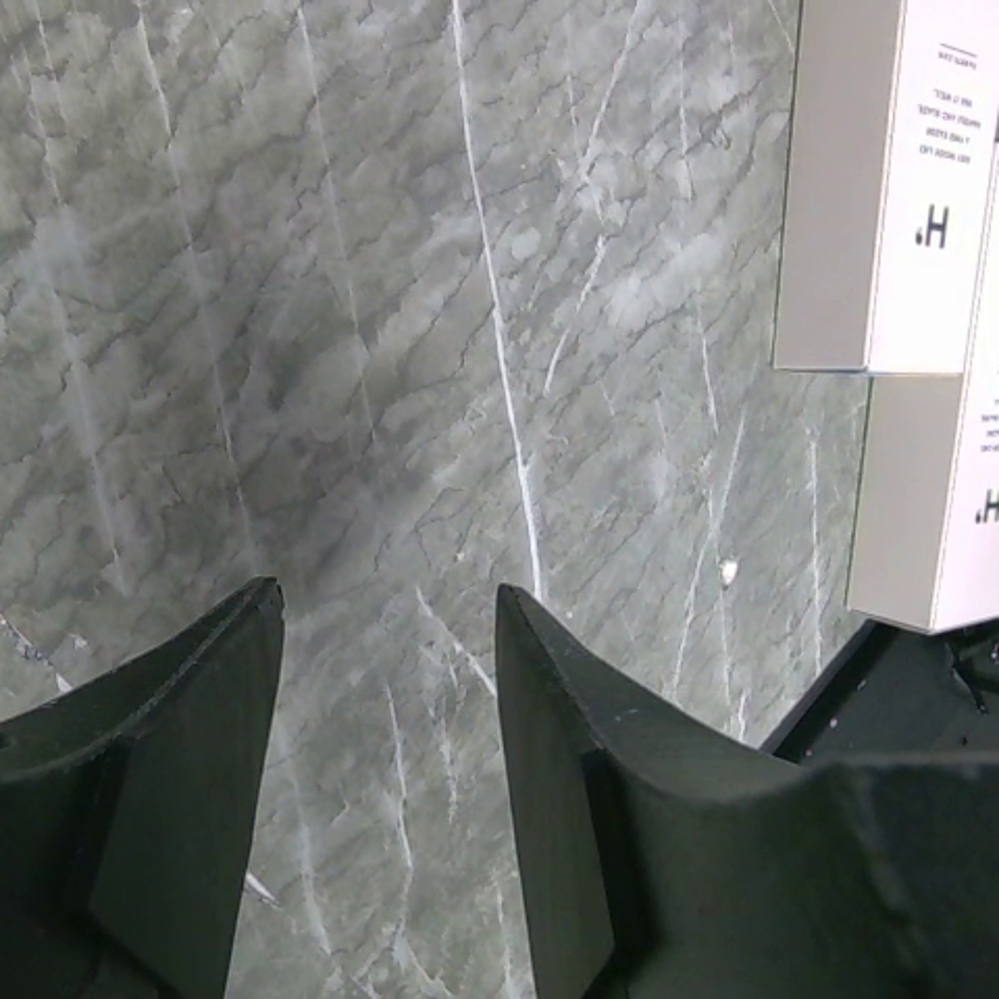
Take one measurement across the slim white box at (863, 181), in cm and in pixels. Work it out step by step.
True size: about 6.2 cm
Edge pixels: (789, 175), (984, 192)
Apparent size = sqrt((984 - 789)^2 + (192 - 175)^2) = 196 px
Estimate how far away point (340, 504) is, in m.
0.197
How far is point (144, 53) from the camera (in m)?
0.160
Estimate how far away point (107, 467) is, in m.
0.169
